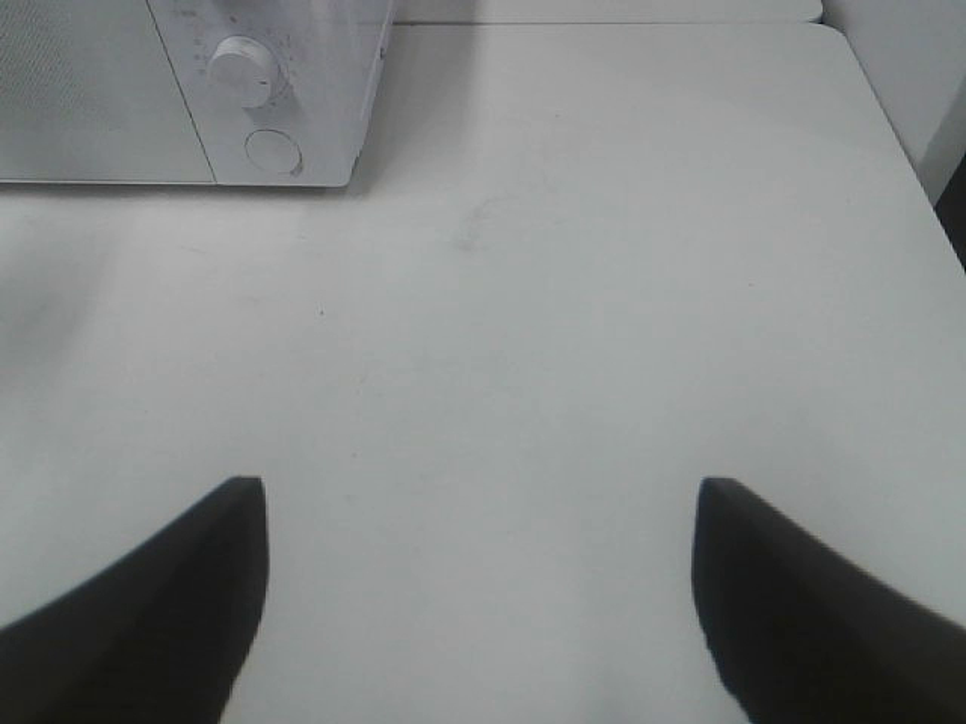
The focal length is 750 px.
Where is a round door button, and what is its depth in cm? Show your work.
Pixel: (246, 76)
Endpoints: (221, 95), (268, 48)
Size in pixels = √((268 - 221)² + (95 - 48)²) = 66 px
Actual size ≈ 4.0 cm
Depth = focal length × actual size / size in pixels = 750 × 4.0 / 66 = 45.5 cm
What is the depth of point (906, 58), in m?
0.553
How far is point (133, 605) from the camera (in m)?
0.079
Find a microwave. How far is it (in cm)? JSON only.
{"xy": [126, 91], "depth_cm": 46.8}
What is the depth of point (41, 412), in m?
0.423
